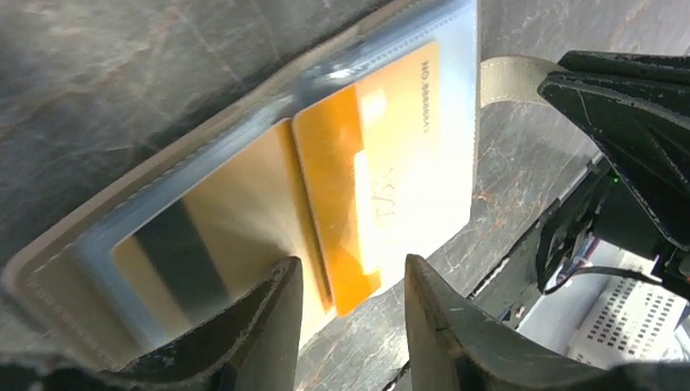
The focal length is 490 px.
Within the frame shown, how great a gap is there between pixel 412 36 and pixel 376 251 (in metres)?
0.073

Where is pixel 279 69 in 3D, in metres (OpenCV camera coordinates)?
(-0.017, -0.032, 0.126)

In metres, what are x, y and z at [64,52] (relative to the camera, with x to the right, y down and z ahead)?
(-0.050, -0.026, 0.089)

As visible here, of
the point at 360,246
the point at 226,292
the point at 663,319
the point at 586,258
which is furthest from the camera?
the point at 663,319

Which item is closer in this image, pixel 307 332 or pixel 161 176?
pixel 161 176

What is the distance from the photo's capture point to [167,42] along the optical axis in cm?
10.2

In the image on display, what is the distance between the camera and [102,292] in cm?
11.0

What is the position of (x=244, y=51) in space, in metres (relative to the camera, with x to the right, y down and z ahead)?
(-0.024, -0.034, 0.116)

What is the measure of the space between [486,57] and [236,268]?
137mm

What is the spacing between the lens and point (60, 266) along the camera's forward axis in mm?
102

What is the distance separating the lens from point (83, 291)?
0.107m

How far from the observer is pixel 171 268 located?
11.9 cm

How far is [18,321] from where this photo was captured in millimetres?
102

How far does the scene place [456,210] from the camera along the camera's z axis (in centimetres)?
20.2

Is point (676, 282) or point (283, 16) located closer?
point (283, 16)

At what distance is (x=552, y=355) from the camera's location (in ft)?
0.248

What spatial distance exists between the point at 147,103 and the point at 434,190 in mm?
110

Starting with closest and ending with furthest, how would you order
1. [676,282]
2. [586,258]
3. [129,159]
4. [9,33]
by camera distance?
[9,33] → [129,159] → [676,282] → [586,258]

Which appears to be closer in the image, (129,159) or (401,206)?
(129,159)

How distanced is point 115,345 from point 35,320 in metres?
0.020

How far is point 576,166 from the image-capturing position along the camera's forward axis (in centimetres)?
37.4

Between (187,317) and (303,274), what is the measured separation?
0.116 ft
